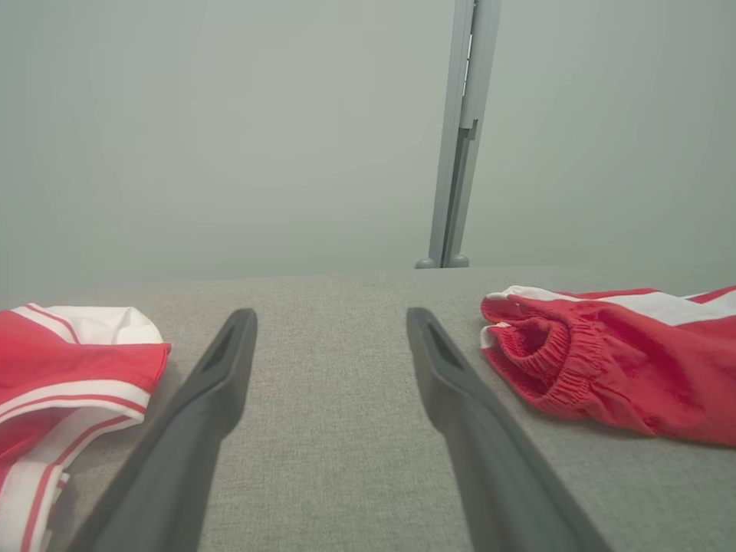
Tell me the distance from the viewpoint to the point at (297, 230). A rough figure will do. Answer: ~72 cm.
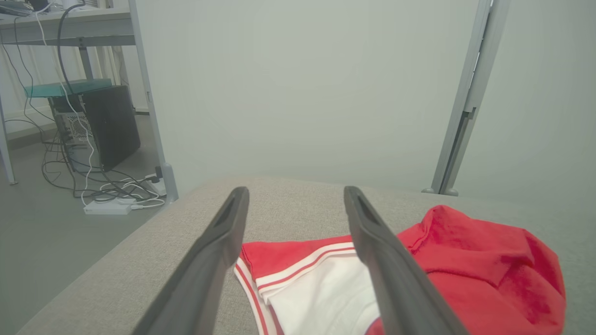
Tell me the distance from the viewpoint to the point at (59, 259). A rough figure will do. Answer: ~80 cm.
